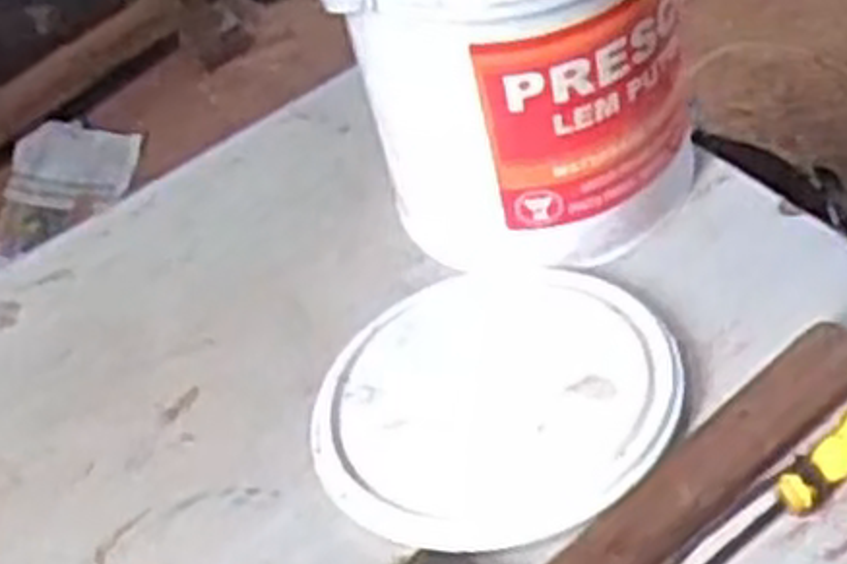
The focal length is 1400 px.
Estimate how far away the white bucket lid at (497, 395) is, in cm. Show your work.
Edge pixels: (311, 412), (684, 412)
Real size ≈ 18.3 cm
Size in pixels = 684 − 311 = 373 px
Distance from the camera = focal length × real size / size in pixels = 1400 × 18.3 / 373 = 68.7 cm
